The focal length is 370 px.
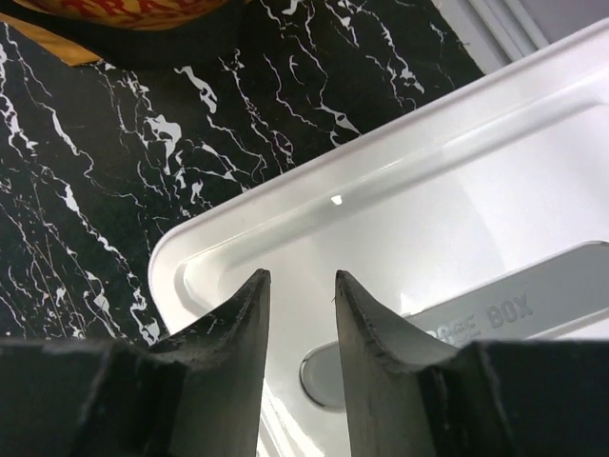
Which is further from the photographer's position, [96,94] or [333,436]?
[96,94]

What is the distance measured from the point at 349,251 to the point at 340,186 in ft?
0.110

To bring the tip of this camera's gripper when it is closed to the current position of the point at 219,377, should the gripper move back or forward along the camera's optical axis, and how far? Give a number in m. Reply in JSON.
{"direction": "back", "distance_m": 0.089}

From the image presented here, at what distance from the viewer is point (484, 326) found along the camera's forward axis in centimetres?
18.2

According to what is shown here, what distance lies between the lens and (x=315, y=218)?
0.613ft

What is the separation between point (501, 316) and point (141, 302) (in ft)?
1.086

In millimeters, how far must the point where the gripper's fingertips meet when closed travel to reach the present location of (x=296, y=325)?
54

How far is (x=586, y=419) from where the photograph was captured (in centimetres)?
3.0

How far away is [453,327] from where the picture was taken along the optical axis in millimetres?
184

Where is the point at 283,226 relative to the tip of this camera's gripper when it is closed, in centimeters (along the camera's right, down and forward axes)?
(-1.1, -2.3, 3.9)

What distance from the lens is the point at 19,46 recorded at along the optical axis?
0.368 metres

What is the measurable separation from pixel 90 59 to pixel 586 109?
0.394 metres

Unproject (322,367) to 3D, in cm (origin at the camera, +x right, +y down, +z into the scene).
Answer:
(0.7, 7.0, 19.4)

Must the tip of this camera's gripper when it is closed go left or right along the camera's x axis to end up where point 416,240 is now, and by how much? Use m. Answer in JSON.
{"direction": "right", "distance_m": 0.055}

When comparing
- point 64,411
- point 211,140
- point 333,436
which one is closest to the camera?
point 64,411

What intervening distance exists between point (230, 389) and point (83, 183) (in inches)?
14.98

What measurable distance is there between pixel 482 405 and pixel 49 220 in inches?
17.80

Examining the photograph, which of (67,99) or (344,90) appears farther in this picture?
(67,99)

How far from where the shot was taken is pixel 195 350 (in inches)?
2.83

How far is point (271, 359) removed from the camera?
0.197 meters

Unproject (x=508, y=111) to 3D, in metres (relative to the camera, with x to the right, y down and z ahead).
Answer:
(0.091, -0.055, 0.168)

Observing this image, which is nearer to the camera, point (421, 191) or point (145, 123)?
point (421, 191)

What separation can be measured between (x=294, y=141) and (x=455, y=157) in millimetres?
189

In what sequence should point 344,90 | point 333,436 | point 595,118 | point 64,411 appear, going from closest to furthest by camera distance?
point 64,411
point 595,118
point 333,436
point 344,90

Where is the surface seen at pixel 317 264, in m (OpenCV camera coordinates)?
(0.005, 0.016, 0.191)

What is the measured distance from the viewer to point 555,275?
0.580 feet

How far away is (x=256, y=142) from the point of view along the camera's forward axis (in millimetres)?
345
